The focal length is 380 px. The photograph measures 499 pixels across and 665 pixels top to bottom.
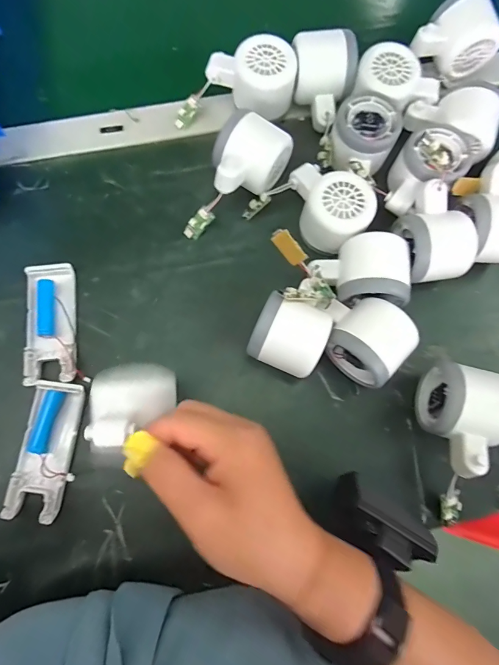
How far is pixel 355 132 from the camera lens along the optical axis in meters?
0.34

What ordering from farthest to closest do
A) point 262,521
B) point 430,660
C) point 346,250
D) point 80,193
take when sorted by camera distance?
point 80,193, point 346,250, point 430,660, point 262,521

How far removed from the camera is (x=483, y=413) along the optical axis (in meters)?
0.29

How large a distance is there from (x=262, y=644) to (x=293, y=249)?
27.1 centimetres

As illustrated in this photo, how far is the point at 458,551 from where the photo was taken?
1.07 meters

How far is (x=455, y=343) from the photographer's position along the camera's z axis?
1.142 ft

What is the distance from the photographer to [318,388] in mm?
336

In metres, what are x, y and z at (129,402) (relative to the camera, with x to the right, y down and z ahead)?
(-0.079, 0.046, 0.250)

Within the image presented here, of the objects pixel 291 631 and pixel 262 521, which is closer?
pixel 262 521

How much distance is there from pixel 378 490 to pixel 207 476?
0.17 meters

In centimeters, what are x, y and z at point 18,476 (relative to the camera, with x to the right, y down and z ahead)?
(-18.3, 11.4, 30.1)

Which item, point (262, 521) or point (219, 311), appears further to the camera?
point (219, 311)

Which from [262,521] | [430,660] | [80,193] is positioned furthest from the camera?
[80,193]

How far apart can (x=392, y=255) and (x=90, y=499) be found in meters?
0.32

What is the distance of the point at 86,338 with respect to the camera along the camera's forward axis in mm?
335

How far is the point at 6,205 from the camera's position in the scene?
0.36 m

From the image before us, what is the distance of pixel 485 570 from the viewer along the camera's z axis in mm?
1009

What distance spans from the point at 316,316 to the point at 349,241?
0.261 feet

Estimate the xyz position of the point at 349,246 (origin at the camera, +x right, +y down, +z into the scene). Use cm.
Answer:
(8.6, -7.4, 32.6)

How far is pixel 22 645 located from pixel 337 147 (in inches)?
17.40

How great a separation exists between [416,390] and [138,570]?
269mm

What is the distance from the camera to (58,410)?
0.31 meters

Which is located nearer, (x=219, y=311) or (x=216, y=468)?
(x=216, y=468)
